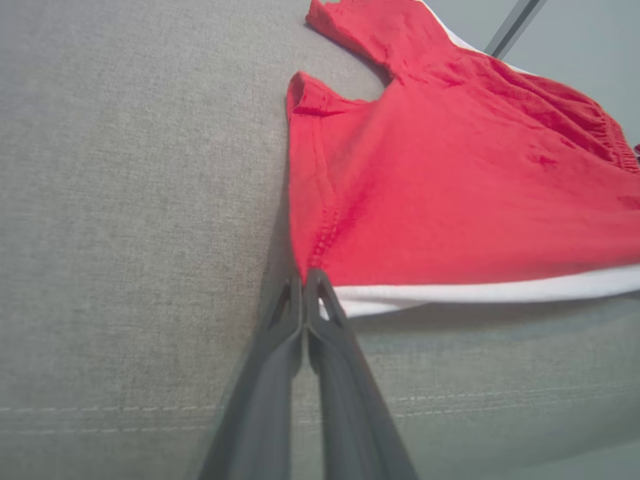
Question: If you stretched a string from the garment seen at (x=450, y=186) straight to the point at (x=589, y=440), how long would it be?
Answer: Looks like 158 millimeters.

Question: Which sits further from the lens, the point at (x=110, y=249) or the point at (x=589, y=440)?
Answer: The farther one is the point at (x=589, y=440).

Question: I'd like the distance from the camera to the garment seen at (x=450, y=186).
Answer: Roughly 195 millimeters from the viewpoint.

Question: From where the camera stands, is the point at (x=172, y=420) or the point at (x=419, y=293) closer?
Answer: Looks like the point at (x=172, y=420).

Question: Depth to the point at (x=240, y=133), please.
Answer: 168 millimeters from the camera.

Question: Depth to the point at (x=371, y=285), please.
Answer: 143 millimeters.

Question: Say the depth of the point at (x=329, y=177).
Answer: 161 millimeters, roughly.

